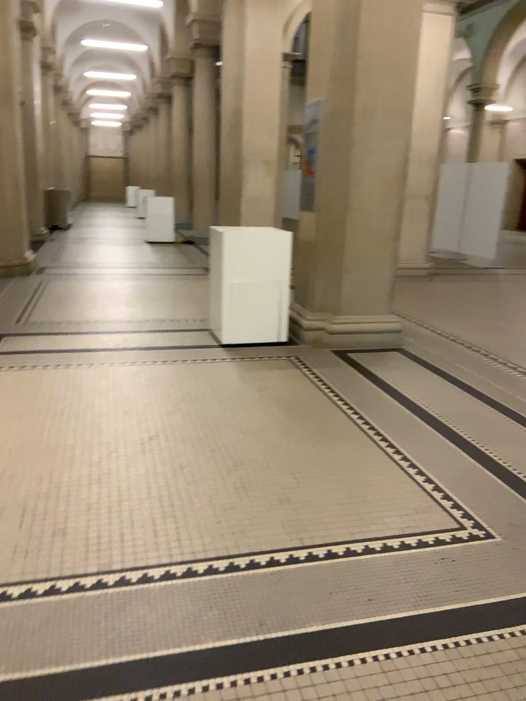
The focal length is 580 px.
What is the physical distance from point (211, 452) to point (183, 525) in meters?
0.70

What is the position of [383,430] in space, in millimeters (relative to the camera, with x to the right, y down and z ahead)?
(711, 485, 3480)

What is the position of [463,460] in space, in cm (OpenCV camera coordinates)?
(106, 60, 313)

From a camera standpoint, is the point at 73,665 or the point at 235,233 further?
the point at 235,233

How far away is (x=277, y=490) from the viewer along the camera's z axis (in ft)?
9.02

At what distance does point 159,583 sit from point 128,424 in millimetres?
1439

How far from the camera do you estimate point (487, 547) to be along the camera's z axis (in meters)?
2.37

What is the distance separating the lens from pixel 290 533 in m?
2.41

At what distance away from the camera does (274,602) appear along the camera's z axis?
6.61ft

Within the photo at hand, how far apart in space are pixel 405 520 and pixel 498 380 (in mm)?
2264

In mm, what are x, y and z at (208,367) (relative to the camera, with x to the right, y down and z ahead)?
(-432, 143, 4520)

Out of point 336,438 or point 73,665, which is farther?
point 336,438

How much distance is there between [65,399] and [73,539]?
1.59 m

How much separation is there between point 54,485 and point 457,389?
9.28ft

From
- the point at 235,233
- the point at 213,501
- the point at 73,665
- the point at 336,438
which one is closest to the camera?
the point at 73,665

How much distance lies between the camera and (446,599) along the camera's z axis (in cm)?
206

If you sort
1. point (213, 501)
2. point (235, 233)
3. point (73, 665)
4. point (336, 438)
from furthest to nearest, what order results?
point (235, 233) → point (336, 438) → point (213, 501) → point (73, 665)

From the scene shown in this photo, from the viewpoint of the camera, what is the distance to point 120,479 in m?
2.79

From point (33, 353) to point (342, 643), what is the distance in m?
3.61

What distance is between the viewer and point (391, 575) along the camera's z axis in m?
2.18

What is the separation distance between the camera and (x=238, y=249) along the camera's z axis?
16.1ft

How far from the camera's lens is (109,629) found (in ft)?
6.12
